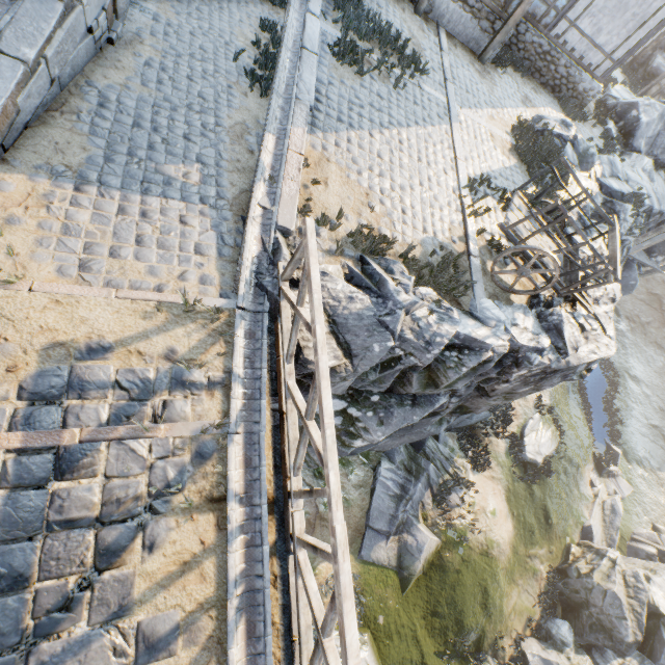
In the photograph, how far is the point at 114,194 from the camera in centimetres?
446

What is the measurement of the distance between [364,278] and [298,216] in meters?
1.46

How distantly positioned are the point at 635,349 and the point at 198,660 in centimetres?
3644

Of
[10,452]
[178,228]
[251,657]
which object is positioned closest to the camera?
[10,452]

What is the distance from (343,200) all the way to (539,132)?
29.1ft

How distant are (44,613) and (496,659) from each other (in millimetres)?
15970

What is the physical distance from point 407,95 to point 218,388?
27.8 feet

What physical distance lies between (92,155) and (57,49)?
1.57m

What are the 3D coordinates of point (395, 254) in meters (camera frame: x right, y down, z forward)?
(1.14, -1.42, 6.04)

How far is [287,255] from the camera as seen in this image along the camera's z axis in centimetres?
459

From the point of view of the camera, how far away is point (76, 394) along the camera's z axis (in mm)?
3246

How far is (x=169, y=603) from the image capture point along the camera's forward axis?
3.01 metres

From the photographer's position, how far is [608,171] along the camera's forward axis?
12.0m

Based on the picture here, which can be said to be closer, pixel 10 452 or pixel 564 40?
pixel 10 452

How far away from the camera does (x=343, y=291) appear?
4.91 metres

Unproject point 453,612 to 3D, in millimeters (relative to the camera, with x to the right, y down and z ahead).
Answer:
(4229, 9784, 11617)

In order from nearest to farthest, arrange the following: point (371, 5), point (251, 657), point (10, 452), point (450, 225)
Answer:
point (10, 452) < point (251, 657) < point (450, 225) < point (371, 5)

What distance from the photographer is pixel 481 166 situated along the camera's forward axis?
856 centimetres

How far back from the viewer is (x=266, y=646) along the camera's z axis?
3131 mm

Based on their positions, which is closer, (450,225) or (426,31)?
(450,225)

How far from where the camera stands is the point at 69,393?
10.6 ft

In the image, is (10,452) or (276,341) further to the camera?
(276,341)

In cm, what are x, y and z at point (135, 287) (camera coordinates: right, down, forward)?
(-232, -53, 391)
